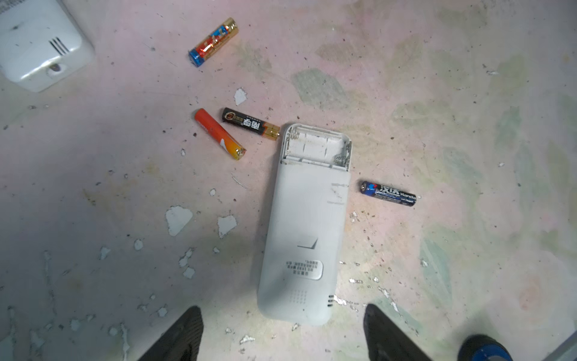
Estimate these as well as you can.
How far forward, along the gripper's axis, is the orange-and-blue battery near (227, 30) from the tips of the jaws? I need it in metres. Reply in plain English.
Projected onto the approach axis, the distance from the fingertips to the orange-and-blue battery near (227, 30) comes to 0.133 metres.
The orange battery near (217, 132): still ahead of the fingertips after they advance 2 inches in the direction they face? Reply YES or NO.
YES.
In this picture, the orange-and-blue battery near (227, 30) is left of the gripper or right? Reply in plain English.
Relative to my fingers, the orange-and-blue battery near (227, 30) is on my left.
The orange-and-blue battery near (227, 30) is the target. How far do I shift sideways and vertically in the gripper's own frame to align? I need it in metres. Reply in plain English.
The in-plane displacement from the gripper axis to the orange-and-blue battery near (227, 30) amounts to 0.039 metres to the left and 0.125 metres up.
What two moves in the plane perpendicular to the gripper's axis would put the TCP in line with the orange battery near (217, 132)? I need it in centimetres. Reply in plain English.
The alignment correction needed for the orange battery near (217, 132) in the tool frame is 4.5 centimetres to the left and 6.1 centimetres up.
